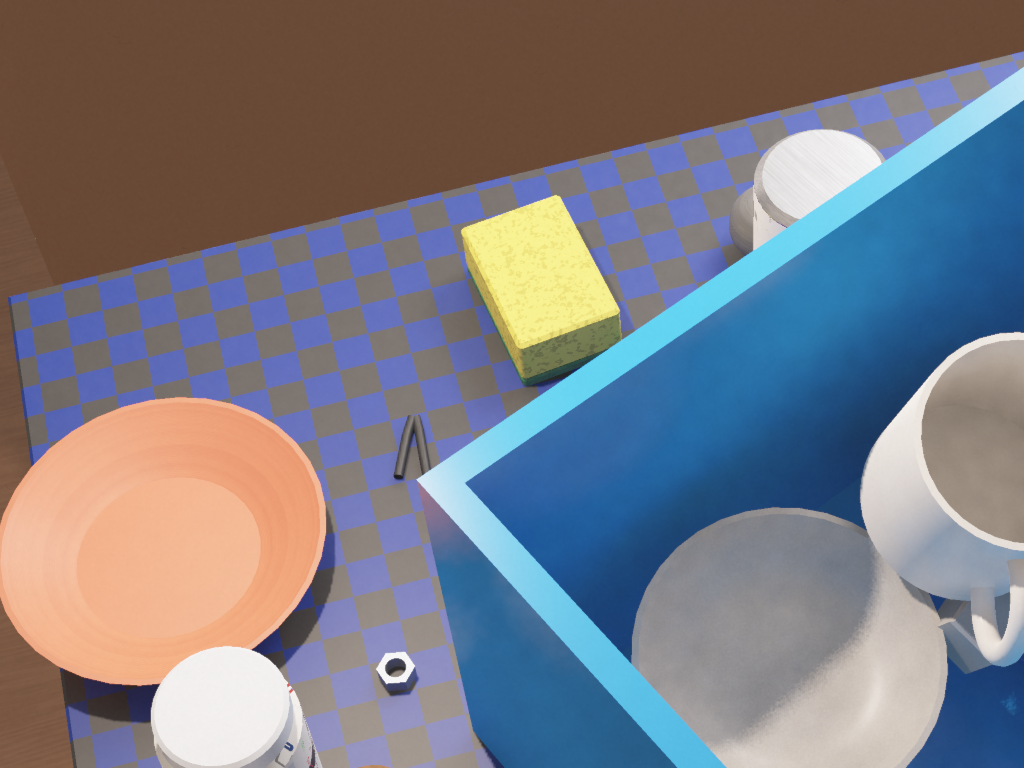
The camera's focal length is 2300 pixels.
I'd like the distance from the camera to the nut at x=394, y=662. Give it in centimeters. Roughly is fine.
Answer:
111 centimetres.
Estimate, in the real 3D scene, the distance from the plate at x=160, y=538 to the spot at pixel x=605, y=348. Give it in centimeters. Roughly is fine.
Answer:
25 centimetres.
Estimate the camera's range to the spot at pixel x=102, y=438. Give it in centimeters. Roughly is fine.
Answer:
118 centimetres.
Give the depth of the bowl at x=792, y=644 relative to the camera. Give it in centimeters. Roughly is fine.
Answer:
101 centimetres.
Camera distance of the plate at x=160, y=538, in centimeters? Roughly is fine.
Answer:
116 centimetres.
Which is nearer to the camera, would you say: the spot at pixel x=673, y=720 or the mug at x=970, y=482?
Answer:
The spot at pixel x=673, y=720.
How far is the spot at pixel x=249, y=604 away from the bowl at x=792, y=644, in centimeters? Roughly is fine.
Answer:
28 centimetres.
